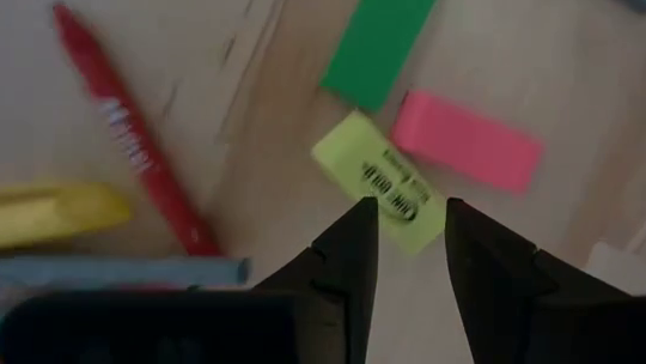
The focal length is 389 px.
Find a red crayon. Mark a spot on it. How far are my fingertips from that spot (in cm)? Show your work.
Where the fingertips would meet: pixel (416, 220), depth ~ 11.0 cm
Red crayon: pixel (128, 151), depth ~ 11.1 cm
Ahead = object depth - fingertip depth = 11.1 - 11.0 = 0.1 cm
Right of the fingertips ~ -8.3 cm
Down from the fingertips ~ -1.9 cm
Straight-line distance = sqrt(ahead**2 + right**2 + down**2) = sqrt(0.1**2 + (-8.3)**2 + (-1.9)**2) = 8.5 cm
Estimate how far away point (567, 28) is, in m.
0.13
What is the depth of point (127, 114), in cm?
10.9
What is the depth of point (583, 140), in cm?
14.2
